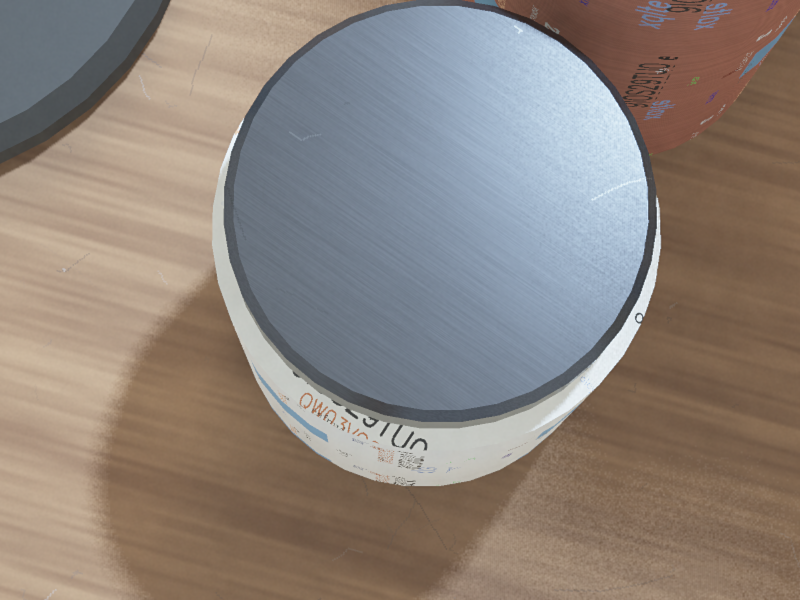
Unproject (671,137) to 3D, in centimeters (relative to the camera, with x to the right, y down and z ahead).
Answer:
(6.6, -4.0, 44.4)

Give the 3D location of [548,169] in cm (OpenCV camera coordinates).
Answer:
(2.8, -2.5, 34.3)

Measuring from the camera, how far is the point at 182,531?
1.457ft

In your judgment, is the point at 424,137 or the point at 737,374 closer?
the point at 424,137

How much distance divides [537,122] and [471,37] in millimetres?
21

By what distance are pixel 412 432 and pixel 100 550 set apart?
12.4 cm

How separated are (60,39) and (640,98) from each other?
145mm

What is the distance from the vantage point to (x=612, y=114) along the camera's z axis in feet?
1.133

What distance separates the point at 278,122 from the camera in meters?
0.344

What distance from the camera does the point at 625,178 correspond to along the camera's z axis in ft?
1.126

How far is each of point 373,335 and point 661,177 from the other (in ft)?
0.490

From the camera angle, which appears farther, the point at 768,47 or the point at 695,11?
the point at 768,47

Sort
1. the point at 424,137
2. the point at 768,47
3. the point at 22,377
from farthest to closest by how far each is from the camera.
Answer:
the point at 22,377, the point at 768,47, the point at 424,137

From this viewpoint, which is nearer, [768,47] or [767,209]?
[768,47]

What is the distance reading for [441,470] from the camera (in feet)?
1.304

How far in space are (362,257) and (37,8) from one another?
151 millimetres

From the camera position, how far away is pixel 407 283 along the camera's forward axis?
33.9 cm

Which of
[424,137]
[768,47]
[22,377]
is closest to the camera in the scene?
[424,137]

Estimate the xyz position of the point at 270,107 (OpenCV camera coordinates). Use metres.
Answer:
(-0.024, -0.036, 0.344)

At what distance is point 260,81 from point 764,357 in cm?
14.5

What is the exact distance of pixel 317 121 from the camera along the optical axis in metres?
0.344

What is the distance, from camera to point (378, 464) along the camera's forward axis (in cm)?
39.7

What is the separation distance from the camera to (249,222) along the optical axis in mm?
340
